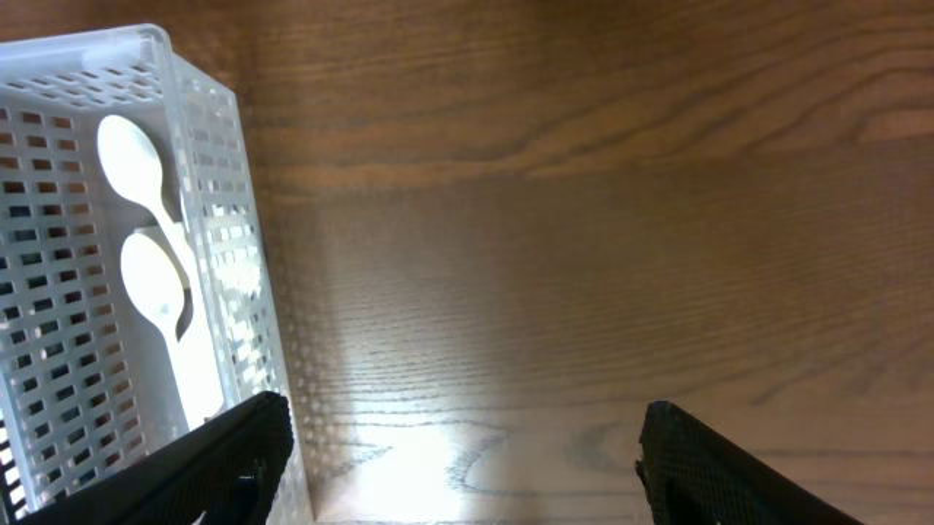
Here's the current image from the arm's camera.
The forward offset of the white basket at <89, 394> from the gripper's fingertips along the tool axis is 16 cm.
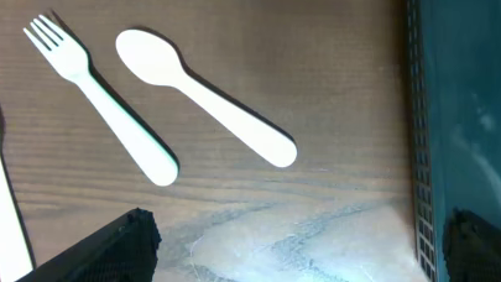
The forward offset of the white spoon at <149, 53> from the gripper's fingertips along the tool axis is 22 cm.
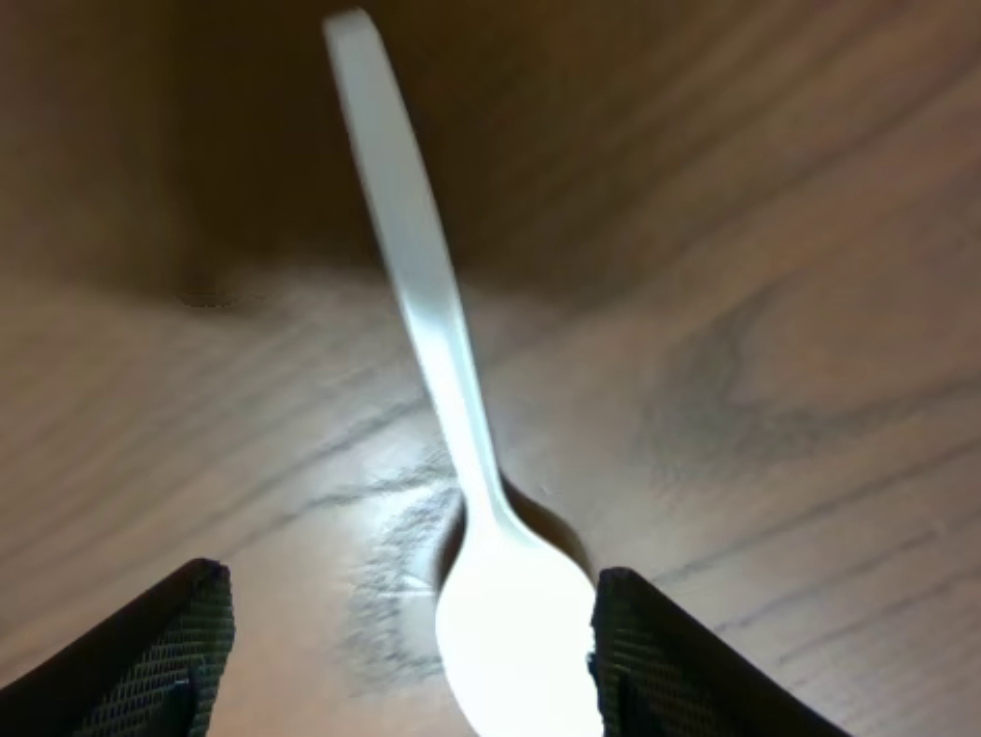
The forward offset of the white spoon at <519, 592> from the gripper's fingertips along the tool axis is 5 cm.
